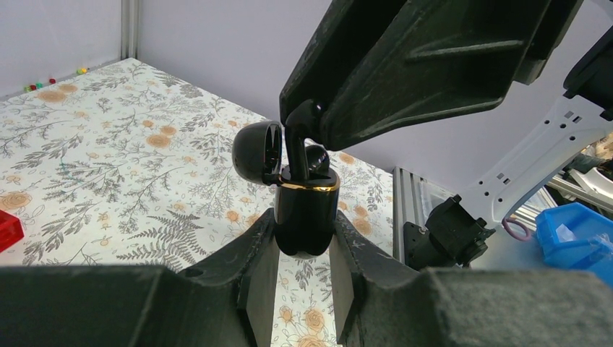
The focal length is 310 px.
How far is the spot at x=460, y=24 from where the picture was taken? [cm] Digits only. Answer: 10.0
How far back from the lens is the spot at x=473, y=34? [cm] Digits only. Answer: 10.5
depth of the spot at x=575, y=90
[cm] Digits only. Answer: 38.0
How much distance separates the camera from the spot at x=367, y=90? [cm] Digits only. Answer: 8.9
Is the spot at x=254, y=212 in front of the spot at x=347, y=273, as seen from the camera? Answer: no
What is the true 3D distance from the spot at x=347, y=273 to the spot at x=460, y=24? [cm] Digits only. Answer: 8.7
